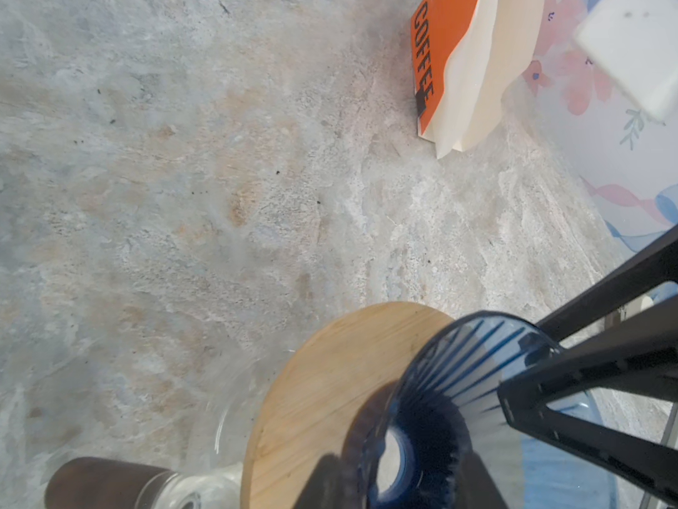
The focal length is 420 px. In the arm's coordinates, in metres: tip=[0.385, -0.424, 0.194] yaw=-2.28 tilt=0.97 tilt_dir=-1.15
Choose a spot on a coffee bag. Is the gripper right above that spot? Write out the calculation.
Coffee bag: at (464, 44)
Going straight down, the gripper lands at: (304, 455)
Offset right in the image ≈ 0.122 m
Offset up in the image ≈ 0.257 m
Image right, in the arm's axes = (cos(yaw), sin(yaw)) = (cos(-2.28), sin(-2.28)) = (-0.651, -0.759)
Image up, in the arm's axes = (-sin(yaw), cos(yaw)) = (0.759, -0.651)
Move = offset right × image right + offset up × image up = 0.122 × (-0.651, -0.759) + 0.257 × (0.759, -0.651) = (0.116, -0.260) m
Goal = tip + move = (0.385, -0.424) + (0.116, -0.260) = (0.501, -0.684) m
Length of the move = √(0.116² + (-0.260)²) = 0.285 m
Lined up (within 0.02 m)? 0.285 ≥ 0.02, so no
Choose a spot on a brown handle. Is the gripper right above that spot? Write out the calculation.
Brown handle: at (101, 491)
Going straight down, the gripper lands at: (304, 455)
Offset right in the image ≈ -0.056 m
Offset up in the image ≈ -0.011 m
Image right, in the arm's axes = (cos(yaw), sin(yaw)) = (cos(-2.28), sin(-2.28)) = (-0.651, -0.759)
Image up, in the arm's axes = (-sin(yaw), cos(yaw)) = (0.759, -0.651)
Move = offset right × image right + offset up × image up = -0.056 × (-0.651, -0.759) + (-0.011) × (0.759, -0.651) = (0.028, 0.050) m
Goal = tip + move = (0.385, -0.424) + (0.028, 0.050) = (0.413, -0.374) m
Length of the move = √(0.028² + 0.050²) = 0.057 m
Lined up (within 0.02 m)? 0.057 ≥ 0.02, so no
